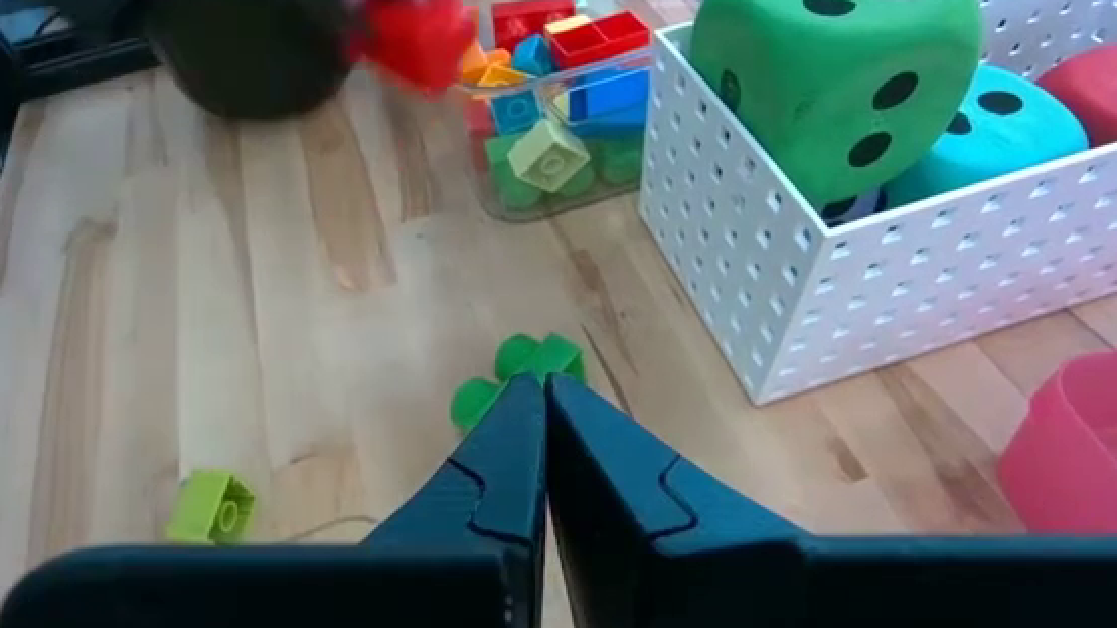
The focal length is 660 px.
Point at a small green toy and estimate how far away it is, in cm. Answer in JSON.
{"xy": [216, 498], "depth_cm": 28.6}
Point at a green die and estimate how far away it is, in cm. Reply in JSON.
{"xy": [838, 33], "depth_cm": 22.0}
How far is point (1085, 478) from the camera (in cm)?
23.2
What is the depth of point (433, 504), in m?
0.064
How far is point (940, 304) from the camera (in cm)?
28.3
